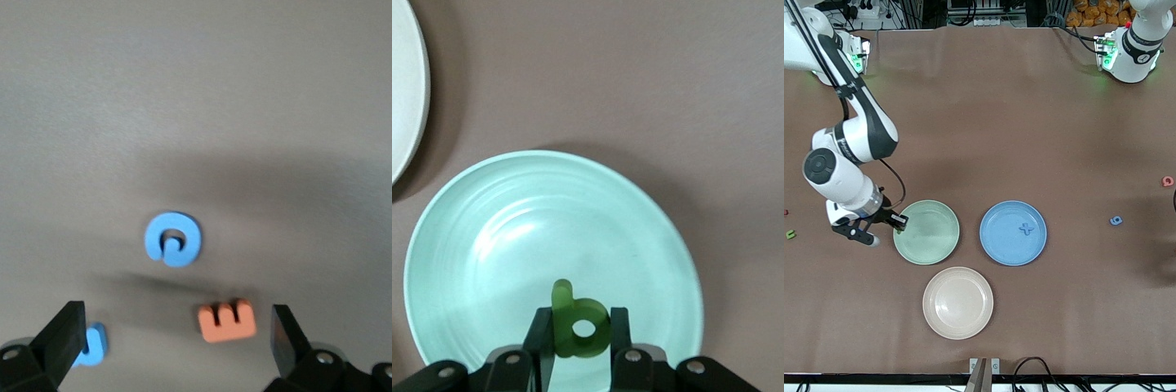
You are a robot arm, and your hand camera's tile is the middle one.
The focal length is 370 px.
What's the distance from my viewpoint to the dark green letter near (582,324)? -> It's about 16.5 cm away.
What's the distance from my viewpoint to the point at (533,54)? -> It's about 23.9 cm away.
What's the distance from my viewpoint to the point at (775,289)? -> It's about 22.3 cm away.
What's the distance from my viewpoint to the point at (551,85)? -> It's about 24.0 cm away.
